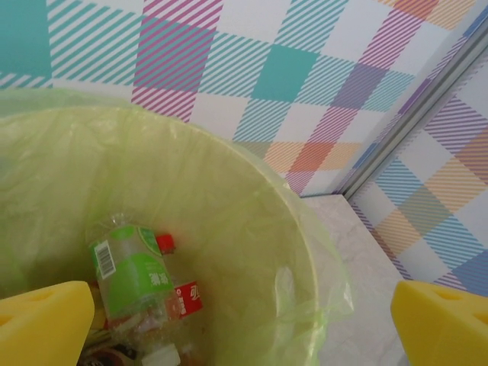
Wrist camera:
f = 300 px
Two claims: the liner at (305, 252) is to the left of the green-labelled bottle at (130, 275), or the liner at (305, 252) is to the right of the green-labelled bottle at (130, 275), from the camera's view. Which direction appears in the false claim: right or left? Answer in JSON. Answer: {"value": "left"}
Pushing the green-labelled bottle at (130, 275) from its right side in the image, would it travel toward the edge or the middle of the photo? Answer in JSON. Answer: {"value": "the edge"}
